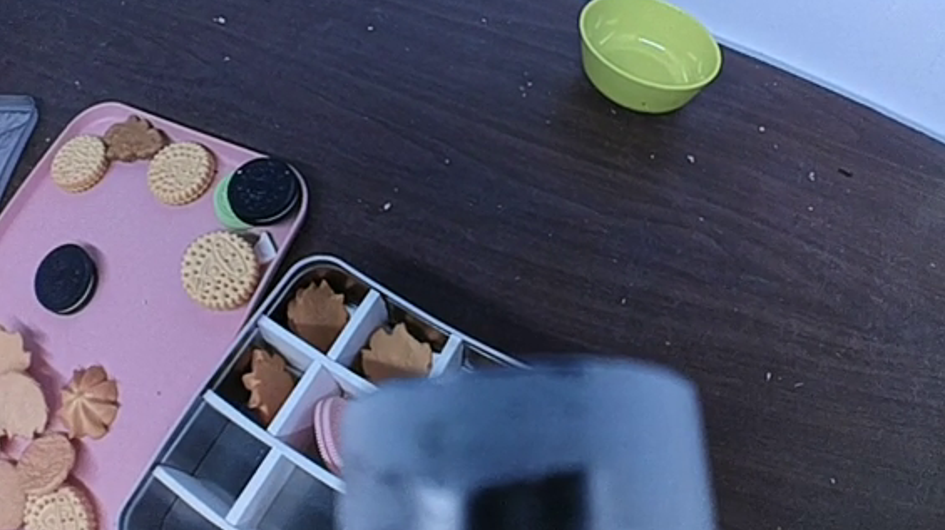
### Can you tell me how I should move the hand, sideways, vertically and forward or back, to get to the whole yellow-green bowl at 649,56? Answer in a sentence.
The move is 9.7 cm right, 0.3 cm up and 40.2 cm forward.

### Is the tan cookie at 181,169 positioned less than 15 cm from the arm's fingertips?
No

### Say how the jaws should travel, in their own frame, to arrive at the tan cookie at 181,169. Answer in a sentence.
In the gripper's frame, the offset from the fingertips to the tan cookie at 181,169 is 23.2 cm left, 3.4 cm down and 24.0 cm forward.

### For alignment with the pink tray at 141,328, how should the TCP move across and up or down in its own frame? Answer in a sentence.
To line the gripper up with the pink tray at 141,328 in its own frame, it should move 22.9 cm left and 9.8 cm down.

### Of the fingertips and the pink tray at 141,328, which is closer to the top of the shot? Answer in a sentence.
The pink tray at 141,328 is closer to the top edge than the fingertips.

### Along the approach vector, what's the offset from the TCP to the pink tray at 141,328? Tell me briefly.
Something like 15.2 cm.

